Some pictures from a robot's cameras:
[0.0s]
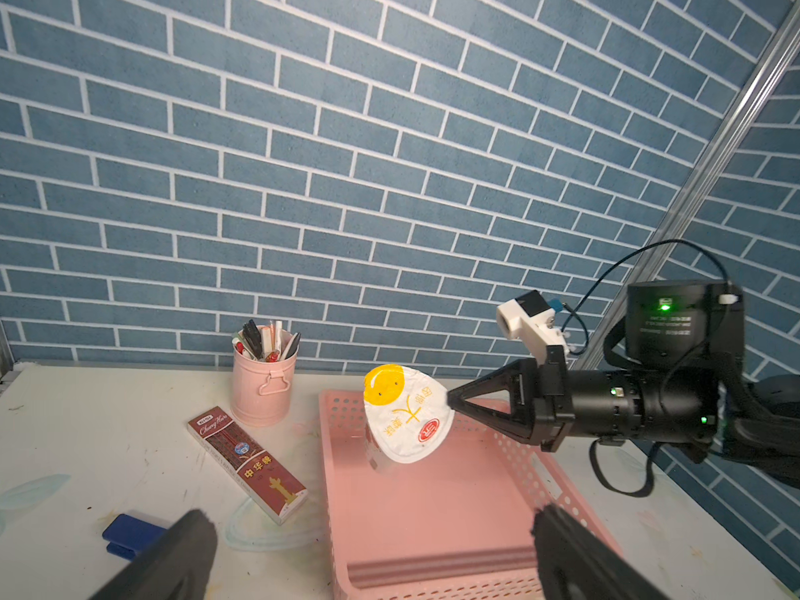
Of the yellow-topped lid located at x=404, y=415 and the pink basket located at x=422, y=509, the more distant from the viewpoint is the pink basket.
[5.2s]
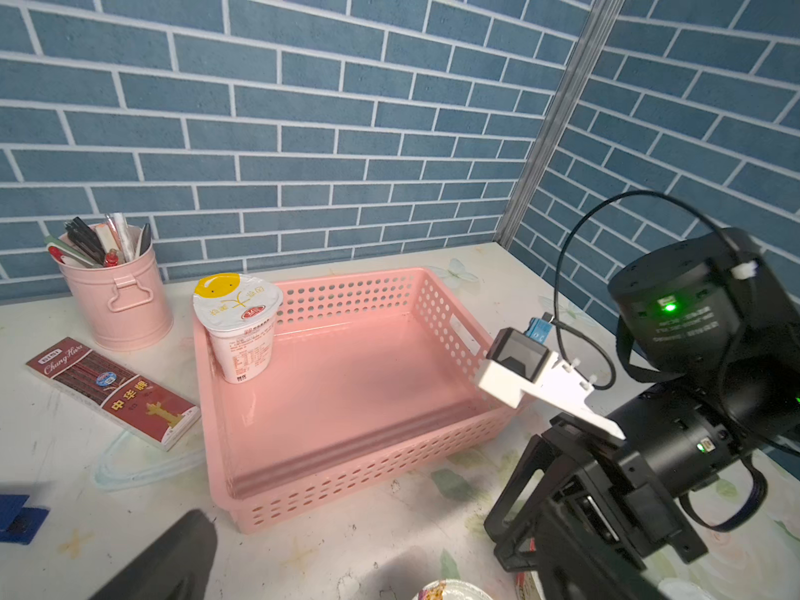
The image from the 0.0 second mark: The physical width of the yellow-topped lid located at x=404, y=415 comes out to 8.1 centimeters.
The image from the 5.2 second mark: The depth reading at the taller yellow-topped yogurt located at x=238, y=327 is 34.2 centimeters.
